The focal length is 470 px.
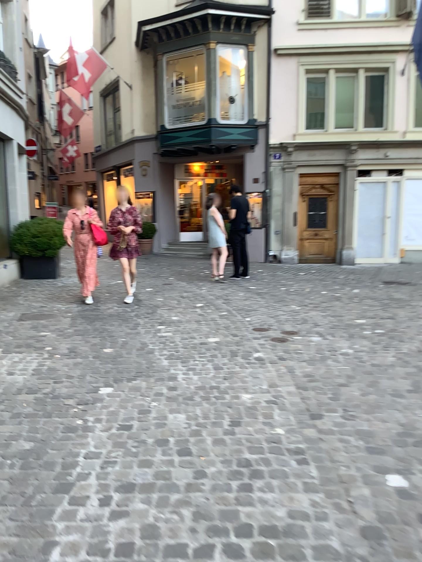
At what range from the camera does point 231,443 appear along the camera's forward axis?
8.69 feet

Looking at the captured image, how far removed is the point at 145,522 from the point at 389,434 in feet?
5.01

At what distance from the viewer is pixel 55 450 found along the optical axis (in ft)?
8.34

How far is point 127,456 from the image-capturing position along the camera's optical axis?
2.48 m

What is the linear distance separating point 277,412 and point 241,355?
123cm

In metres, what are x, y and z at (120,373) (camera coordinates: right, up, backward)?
(-0.72, -0.79, -3.76)

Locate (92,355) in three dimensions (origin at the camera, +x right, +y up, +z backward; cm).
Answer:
(-106, -73, -420)

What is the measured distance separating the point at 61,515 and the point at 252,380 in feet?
6.34

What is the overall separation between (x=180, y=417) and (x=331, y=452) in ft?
3.15

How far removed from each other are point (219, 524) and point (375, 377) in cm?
212

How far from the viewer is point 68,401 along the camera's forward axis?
318cm

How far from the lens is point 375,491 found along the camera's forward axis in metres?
2.18

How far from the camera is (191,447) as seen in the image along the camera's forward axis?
2590mm

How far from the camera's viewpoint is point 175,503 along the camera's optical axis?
211cm

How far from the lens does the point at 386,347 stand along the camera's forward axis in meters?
4.46

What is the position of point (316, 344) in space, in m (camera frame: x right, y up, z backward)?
(1.05, -0.69, -4.60)

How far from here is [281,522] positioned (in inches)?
78.0
